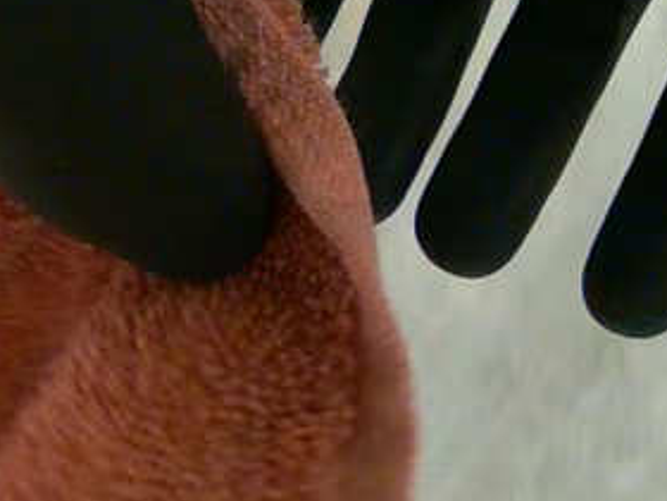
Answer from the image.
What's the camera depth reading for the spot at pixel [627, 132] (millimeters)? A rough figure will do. 705
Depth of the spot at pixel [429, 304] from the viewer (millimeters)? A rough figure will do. 752
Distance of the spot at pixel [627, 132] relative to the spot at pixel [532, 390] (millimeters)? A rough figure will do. 206
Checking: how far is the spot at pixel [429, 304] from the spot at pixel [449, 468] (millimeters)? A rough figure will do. 130
